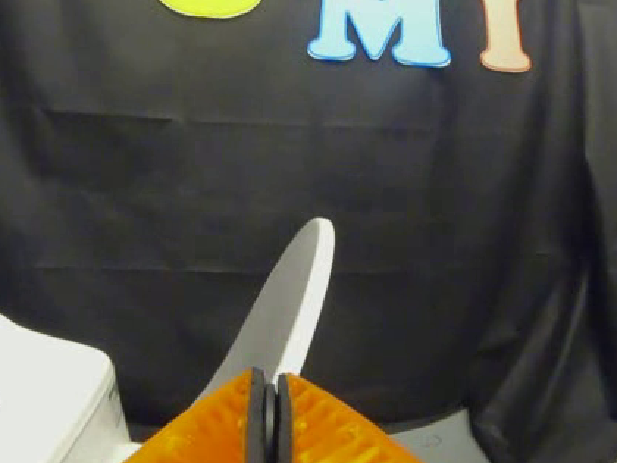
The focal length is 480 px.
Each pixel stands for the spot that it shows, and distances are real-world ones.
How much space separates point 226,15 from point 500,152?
856mm

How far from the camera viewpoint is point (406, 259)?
1.27m

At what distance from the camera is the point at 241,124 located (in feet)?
3.61

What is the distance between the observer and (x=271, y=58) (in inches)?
42.88

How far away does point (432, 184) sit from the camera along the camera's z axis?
1.25 metres

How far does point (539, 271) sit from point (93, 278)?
1.22 meters

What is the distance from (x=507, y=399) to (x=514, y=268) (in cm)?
46.0

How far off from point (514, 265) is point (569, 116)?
0.54m

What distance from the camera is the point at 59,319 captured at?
106.5 cm

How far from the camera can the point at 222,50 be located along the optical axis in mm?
1054

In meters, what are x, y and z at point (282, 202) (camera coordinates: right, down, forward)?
(-0.061, -0.080, 1.159)

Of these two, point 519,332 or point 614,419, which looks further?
point 519,332

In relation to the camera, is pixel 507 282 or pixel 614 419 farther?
pixel 507 282

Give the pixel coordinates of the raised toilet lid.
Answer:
(288, 304)

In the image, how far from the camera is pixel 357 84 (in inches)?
45.50

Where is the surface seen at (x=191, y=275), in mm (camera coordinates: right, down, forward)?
(-279, 127, 1138)

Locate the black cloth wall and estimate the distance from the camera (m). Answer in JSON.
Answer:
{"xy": [149, 182], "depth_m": 1.069}

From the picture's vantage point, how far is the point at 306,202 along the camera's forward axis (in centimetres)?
117.4
